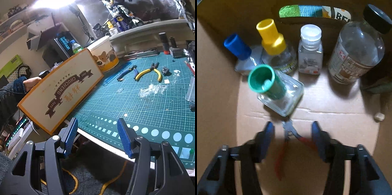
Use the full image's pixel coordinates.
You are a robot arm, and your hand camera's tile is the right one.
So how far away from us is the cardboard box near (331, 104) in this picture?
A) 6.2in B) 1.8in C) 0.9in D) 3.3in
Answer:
A) 6.2in
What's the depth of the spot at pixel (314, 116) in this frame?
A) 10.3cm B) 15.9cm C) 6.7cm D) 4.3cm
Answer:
B) 15.9cm
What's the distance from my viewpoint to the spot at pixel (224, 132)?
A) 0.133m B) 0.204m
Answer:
A) 0.133m
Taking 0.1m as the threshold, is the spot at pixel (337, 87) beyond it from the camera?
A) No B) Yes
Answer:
B) Yes
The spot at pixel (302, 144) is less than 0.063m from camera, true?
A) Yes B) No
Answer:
B) No
